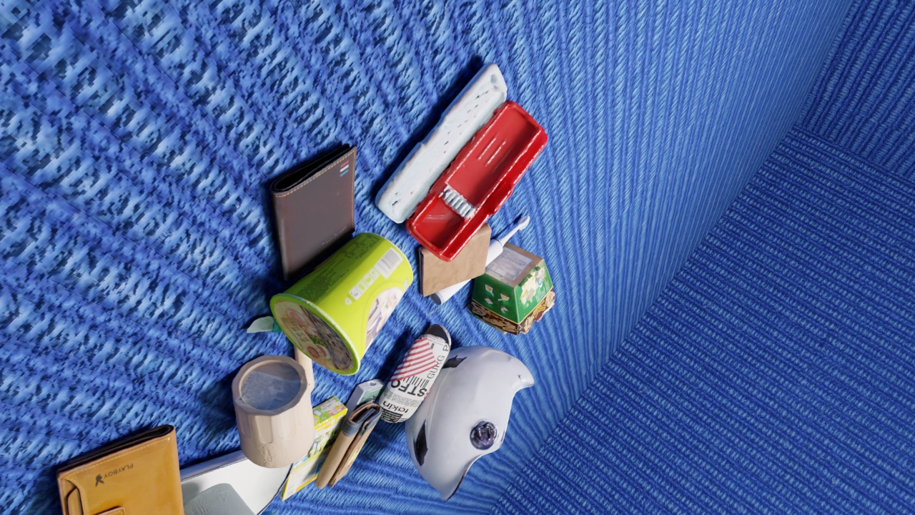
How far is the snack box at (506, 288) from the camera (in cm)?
106.6
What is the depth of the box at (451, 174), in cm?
75.1
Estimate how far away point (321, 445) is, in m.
0.891
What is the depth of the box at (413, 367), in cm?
101.2
